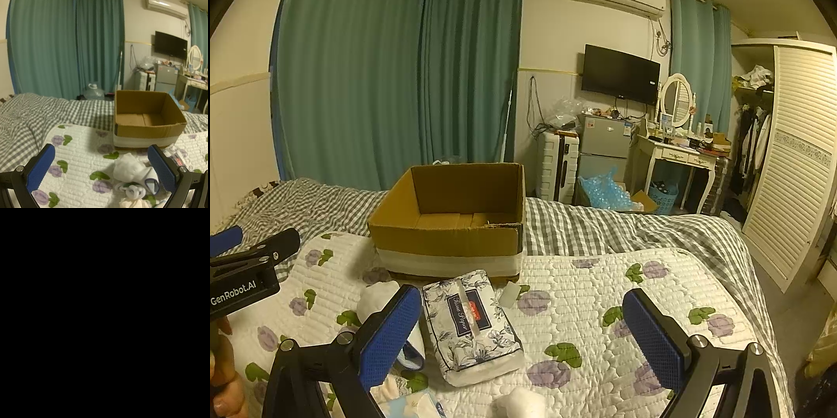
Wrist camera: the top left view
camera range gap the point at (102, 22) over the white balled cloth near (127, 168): 150 cm
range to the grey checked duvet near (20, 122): 35 cm
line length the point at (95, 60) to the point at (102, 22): 81 cm
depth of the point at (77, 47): 190 cm
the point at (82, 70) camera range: 213 cm
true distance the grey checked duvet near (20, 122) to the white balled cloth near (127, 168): 41 cm
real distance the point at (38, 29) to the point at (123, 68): 159 cm
